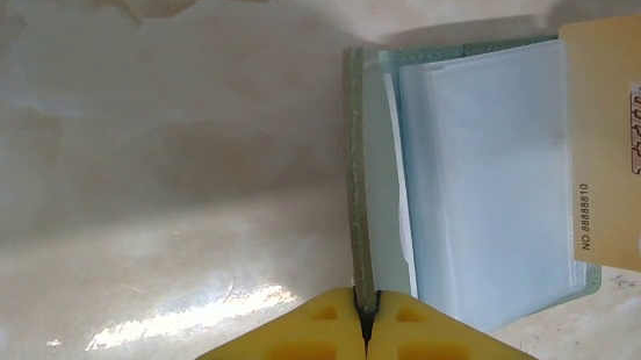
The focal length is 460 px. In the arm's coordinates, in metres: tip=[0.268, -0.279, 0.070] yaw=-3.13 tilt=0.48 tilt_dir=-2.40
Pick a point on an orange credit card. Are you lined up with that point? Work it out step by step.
Orange credit card: pixel (632, 158)
Spot straight below the gripper: (304, 233)
Offset right in the image ≈ 0.101 m
Offset up in the image ≈ 0.024 m
Image right, in the arm's axes = (cos(yaw), sin(yaw)) = (cos(-3.13), sin(-3.13)) = (-1.000, -0.012)
Image up, in the arm's axes = (-sin(yaw), cos(yaw)) = (0.012, -1.000)
Move = offset right × image right + offset up × image up = 0.101 × (-1.000, -0.012) + 0.024 × (0.012, -1.000) = (-0.101, -0.025) m
Target = tip + move = (0.268, -0.279) + (-0.101, -0.025) = (0.167, -0.304) m
Length of the move = √((-0.101)² + (-0.025)²) = 0.104 m
Lined up (within 0.02 m)? 0.104 ≥ 0.02, so no
